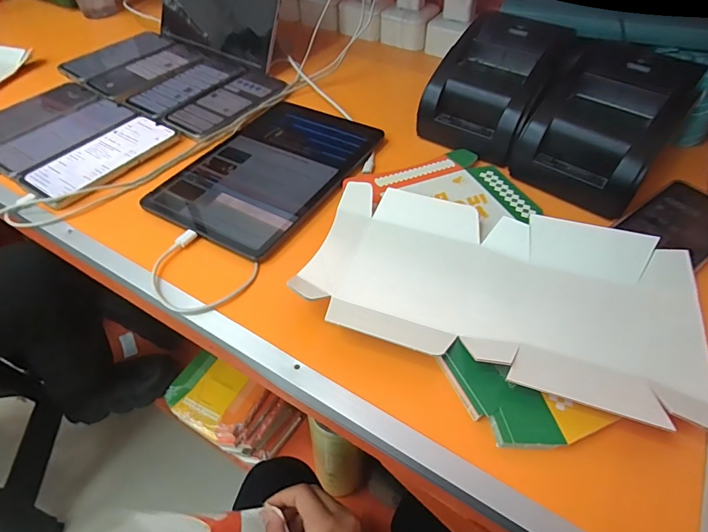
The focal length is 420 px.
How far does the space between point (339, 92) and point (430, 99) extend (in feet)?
0.537

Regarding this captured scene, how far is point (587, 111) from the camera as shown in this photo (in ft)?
1.462

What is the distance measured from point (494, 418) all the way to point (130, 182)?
44.6cm

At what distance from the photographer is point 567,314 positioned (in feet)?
1.166

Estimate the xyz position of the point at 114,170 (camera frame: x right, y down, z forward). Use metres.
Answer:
(-0.273, -0.109, 0.490)

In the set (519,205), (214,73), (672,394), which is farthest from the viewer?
(214,73)

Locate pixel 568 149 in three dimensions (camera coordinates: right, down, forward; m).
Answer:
(0.223, -0.120, 0.446)

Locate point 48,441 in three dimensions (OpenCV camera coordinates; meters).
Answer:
(-0.729, 0.419, 1.001)

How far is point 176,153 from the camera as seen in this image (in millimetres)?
515

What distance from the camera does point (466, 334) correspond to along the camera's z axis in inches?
13.19

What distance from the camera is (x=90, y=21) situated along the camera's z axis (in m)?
0.837

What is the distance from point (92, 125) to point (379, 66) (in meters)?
0.425

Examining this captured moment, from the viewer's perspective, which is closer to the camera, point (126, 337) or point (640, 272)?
point (640, 272)

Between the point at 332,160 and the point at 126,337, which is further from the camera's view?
the point at 126,337

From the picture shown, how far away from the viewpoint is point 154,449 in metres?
1.206

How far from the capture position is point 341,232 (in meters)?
0.407

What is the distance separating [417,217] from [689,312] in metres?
0.241

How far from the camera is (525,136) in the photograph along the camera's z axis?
460 millimetres

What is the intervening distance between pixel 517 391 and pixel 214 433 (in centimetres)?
66.9

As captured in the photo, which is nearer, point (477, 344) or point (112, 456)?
point (477, 344)

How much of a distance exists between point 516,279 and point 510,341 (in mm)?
74

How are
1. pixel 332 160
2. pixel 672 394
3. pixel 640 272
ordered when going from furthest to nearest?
pixel 332 160 → pixel 640 272 → pixel 672 394

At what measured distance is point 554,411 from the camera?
0.295 metres
